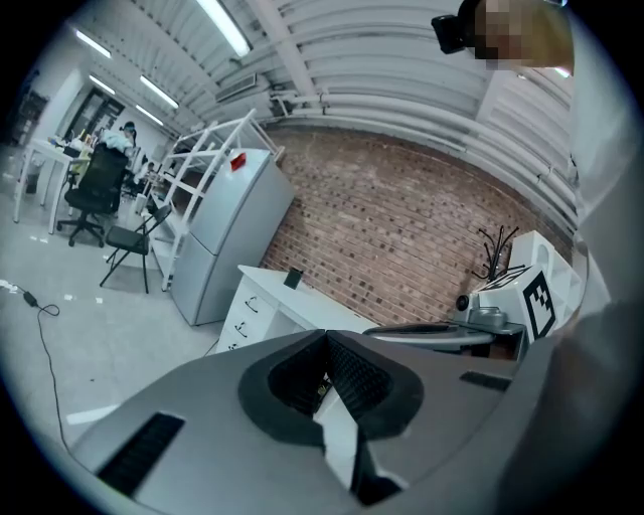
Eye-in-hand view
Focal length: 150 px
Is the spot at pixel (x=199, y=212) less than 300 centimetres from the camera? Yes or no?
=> yes
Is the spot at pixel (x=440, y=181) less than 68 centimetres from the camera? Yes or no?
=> no
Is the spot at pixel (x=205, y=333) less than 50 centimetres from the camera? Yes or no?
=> no
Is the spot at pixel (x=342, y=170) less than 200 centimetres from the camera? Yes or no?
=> yes
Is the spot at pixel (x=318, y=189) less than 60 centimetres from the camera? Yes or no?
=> no
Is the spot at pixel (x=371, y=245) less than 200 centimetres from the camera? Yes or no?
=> yes
